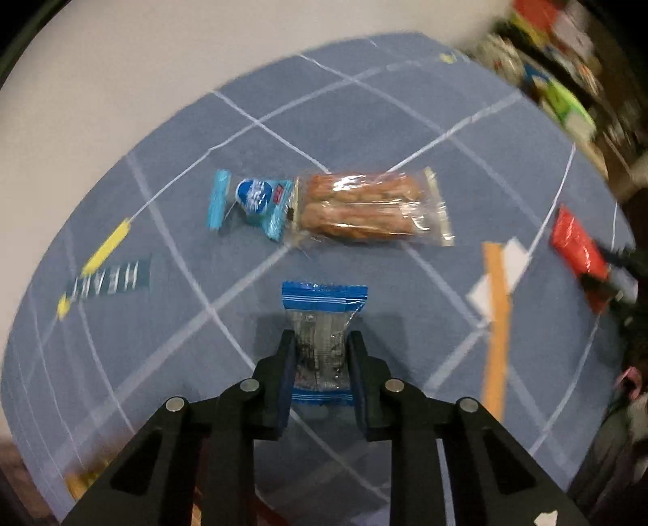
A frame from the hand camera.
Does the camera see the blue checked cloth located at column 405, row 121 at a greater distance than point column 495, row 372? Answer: yes
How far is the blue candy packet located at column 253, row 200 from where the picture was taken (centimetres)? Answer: 14
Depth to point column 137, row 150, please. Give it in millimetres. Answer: 200
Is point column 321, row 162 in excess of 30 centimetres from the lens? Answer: no
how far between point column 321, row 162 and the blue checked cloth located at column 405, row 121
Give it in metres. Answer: 0.10
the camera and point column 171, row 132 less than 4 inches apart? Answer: no
